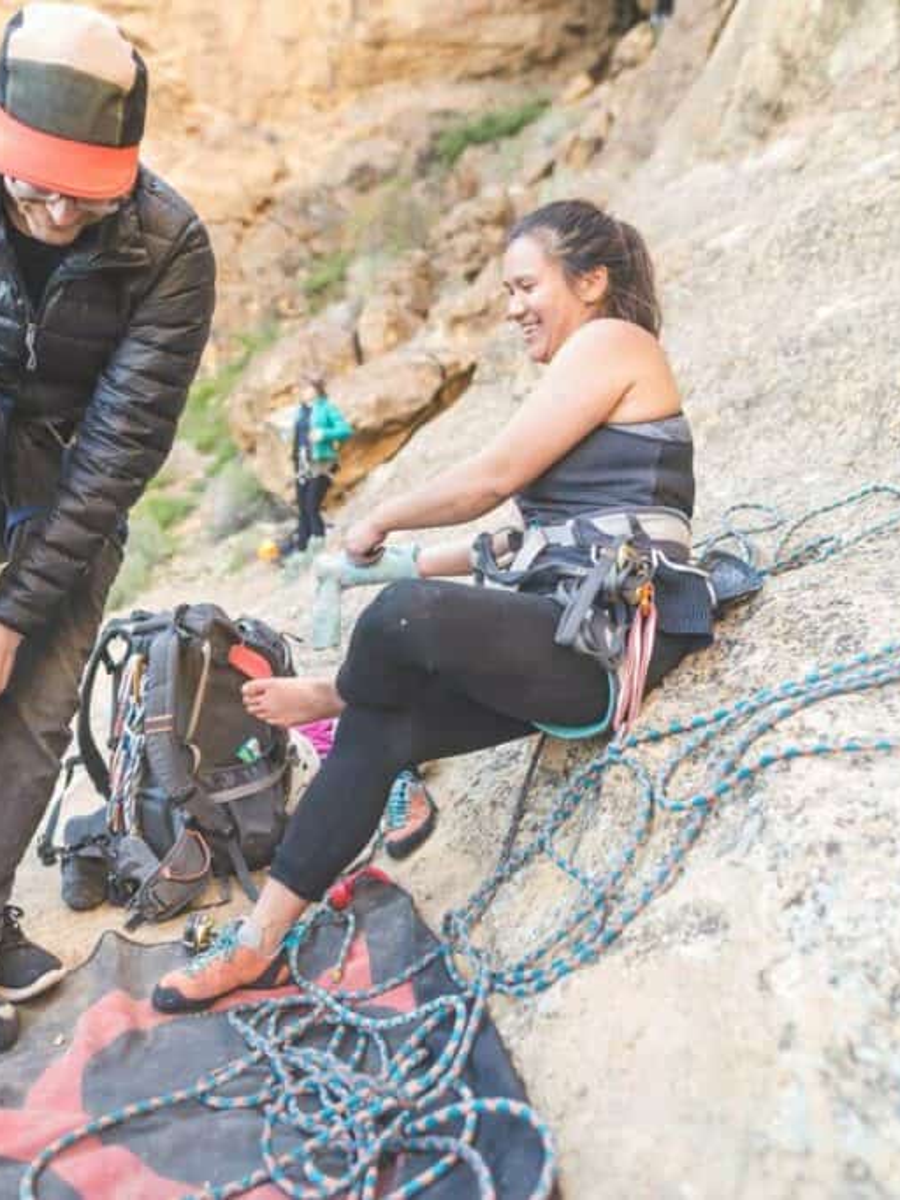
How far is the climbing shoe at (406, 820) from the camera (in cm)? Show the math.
Edges: (416, 768), (403, 860)
Real size across the line of sight ~ 22.8 cm
Size in the image = sqrt((416 - 403)**2 + (860 - 768)**2) = 93 px
Focal length ~ 1080 px
Distance from the camera = focal length * real size / size in the image = 1080 * 22.8 / 93 = 264.8 cm
